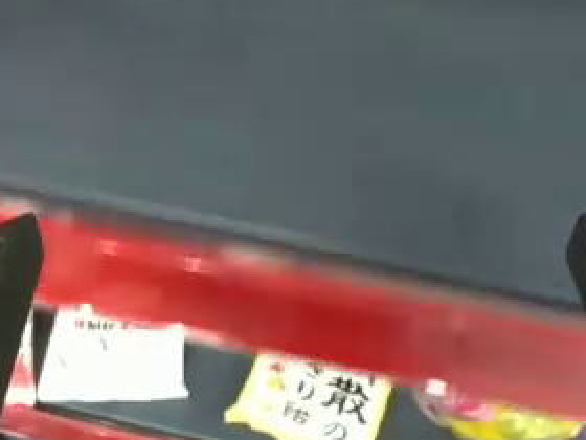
Can you tell me whether the surface at (130, 371) or the surface at (373, 348) is closer to the camera? Use a full sentence.
From the camera's viewpoint, the closer of the surface at (130, 371) and the surface at (373, 348) is the surface at (373, 348).
Between the surface at (231, 3) and the surface at (201, 202), what's closest to the camera? Use a full sentence.
Comparing how far the surface at (231, 3) and the surface at (201, 202) are from the camera, the nearer is the surface at (201, 202).
Give me the direct distance from the surface at (231, 3) to the surface at (201, 202). (Unit: cm) Use a full sentence.
The Euclidean distance from the surface at (231, 3) to the surface at (201, 202) measures 10.0 centimeters.
